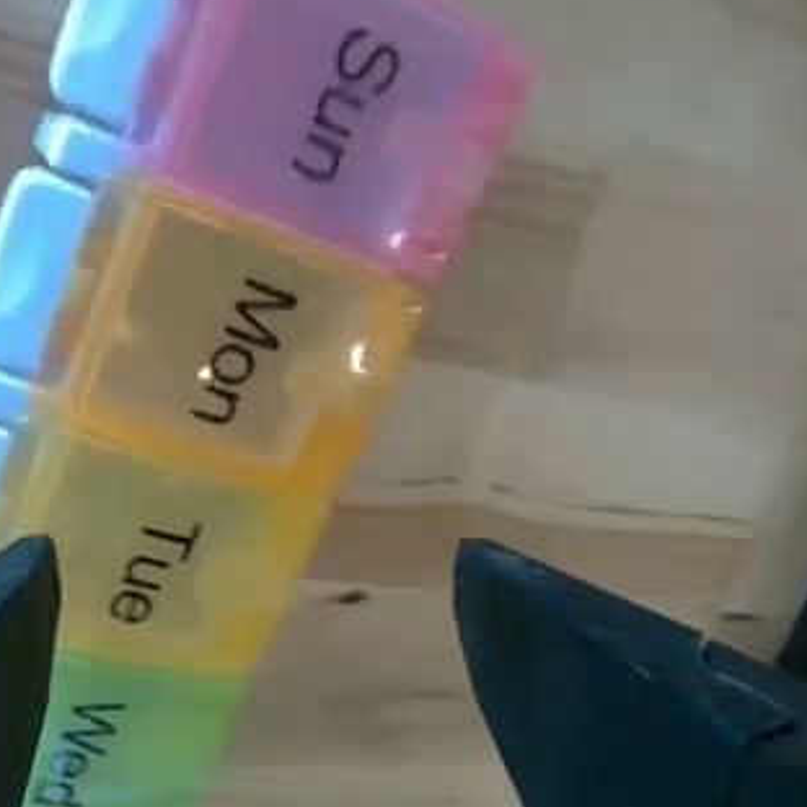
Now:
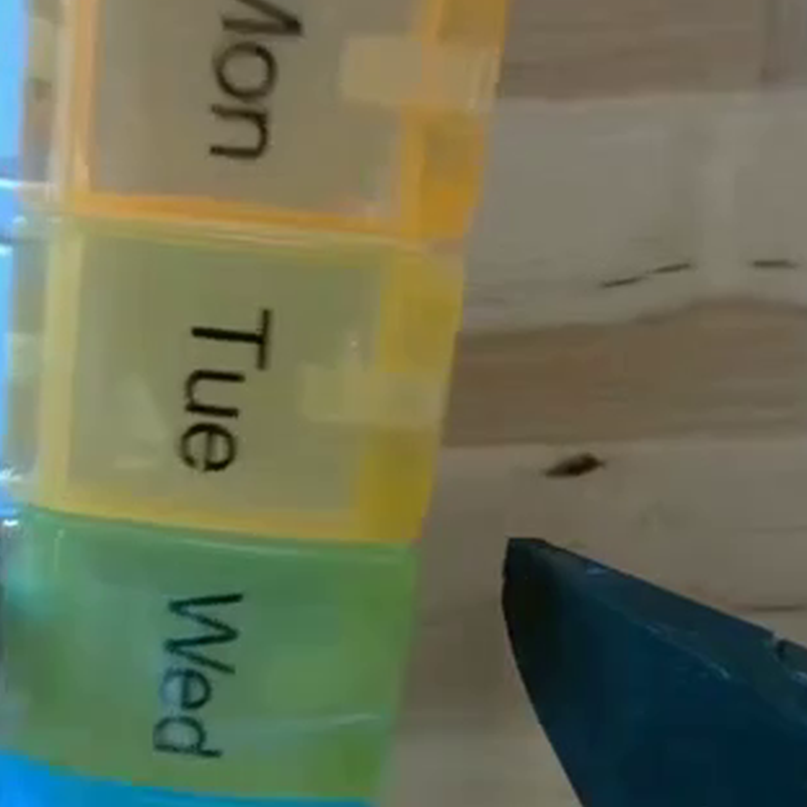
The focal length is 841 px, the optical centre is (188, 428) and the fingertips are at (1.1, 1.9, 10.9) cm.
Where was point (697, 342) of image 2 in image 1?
[447, 529]
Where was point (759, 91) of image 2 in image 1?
[526, 382]
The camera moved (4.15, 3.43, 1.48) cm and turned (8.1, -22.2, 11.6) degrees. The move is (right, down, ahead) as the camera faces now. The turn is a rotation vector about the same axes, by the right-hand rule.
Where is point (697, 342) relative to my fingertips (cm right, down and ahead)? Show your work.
Match in image 1: (447, 529)
Lens distortion: small
Corrected for the turn = (447, 529) rotated by (-8.1, 22.2, -11.6) degrees = (925, 584)
Disparity in y = 584 - 342 = 242 px
Pixels from centre = 584 - 428 = 156 px
Depth = (focal length * move down - pixels from centre * move ahead) / disparity = (841 * 3.43 - 156 * 1.48) / 242 = (2884.63 - 230.88) / 242 = 2653.75 / 242 = 11.0 cm
Right of the camera = (x - centre x) * depth / focal length = (697 - 188) * 11.0 / 841 = 6.7 cm
Down from the camera = (y - centre y) * depth / focal length = (342 - 428) * 11.0 / 841 = -1.1 cm
Offset = (right, down, depth) - fingertips = (6.7, -1.1, 11.0) - (1.1, 1.9, 10.9) = (5.6, -3.0, 0.1) cm
If I closed now, would that point be between the fingertips? no
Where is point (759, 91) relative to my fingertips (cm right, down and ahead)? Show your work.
Match in image 1: (526, 382)
Lens distortion: small
Corrected for the turn = (526, 382) rotated by (-8.1, 22.2, -11.6) degrees = (988, 380)
Disparity in y = 380 - 91 = 289 px
Pixels from centre = 380 - 428 = -48 px
Depth = (focal length * move down - pixels from centre * move ahead) / disparity = (841 * 3.43 - (-48) * 1.48) / 289 = (2884.63 - (-71.04)) / 289 = 2955.67 / 289 = 10.2 cm
Right of the camera = (x - centre x) * depth / focal length = (759 - 188) * 10.2 / 841 = 6.9 cm
Down from the camera = (y - centre y) * depth / focal length = (91 - 428) * 10.2 / 841 = -4.1 cm
Offset = (right, down, depth) - fingertips = (6.9, -4.1, 10.2) - (1.1, 1.9, 10.9) = (5.8, -6.0, -0.7) cm
If I closed now, would that point be between the fingertips? no
